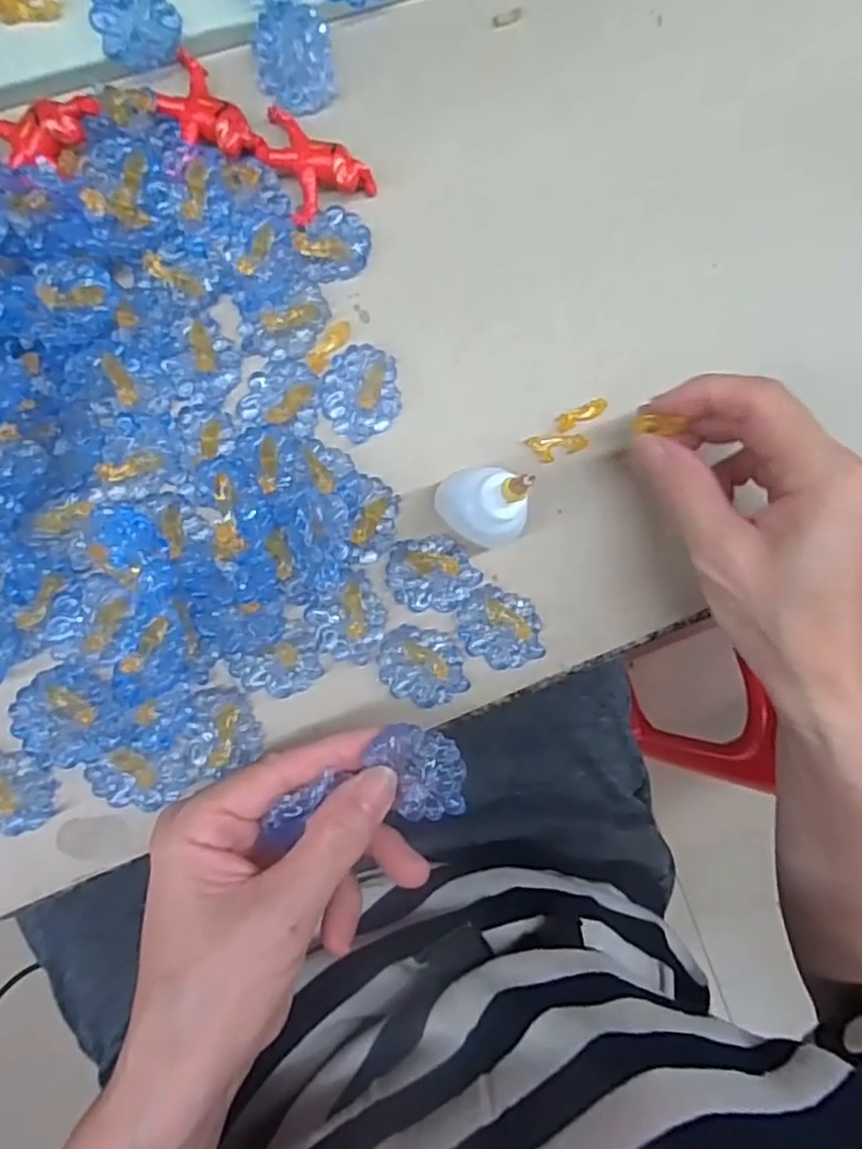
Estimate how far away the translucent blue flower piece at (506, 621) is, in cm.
28.8
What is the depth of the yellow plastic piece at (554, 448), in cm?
29.4
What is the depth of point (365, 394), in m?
0.273
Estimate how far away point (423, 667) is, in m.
0.281
